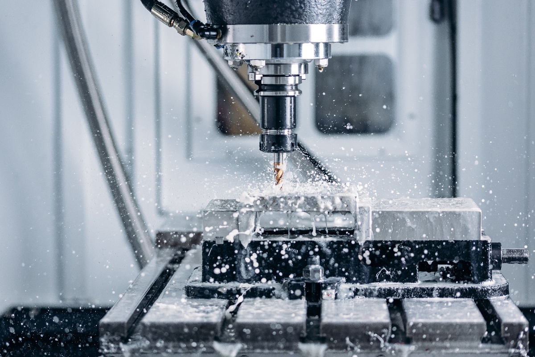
Say whether the metal workpiece block at (305, 201) is located less than 0.7m from the camera that shot this. True or false?
Answer:
False
What's the spatial distance between the metal workpiece block at (305, 201) and the machined aluminum block at (425, 219)?
Answer:
0.17m
Which is nearer to the camera, would you say: the machined aluminum block at (425, 219) or point (481, 63)?
Answer:
The machined aluminum block at (425, 219)
What's the camera's distance to the black vise base at (347, 259)?
Answer:
1.44m
camera to the drill bit tip at (278, 168) distance pls
Answer:
1.48m
please estimate depth for the silver metal ring at (284, 33)
Answer:
1.40m
From the viewpoint of this shot, is point (412, 296) under 0.73m away? True or false?
Answer:
False
i need the depth for point (475, 252)
Answer:
1.43m
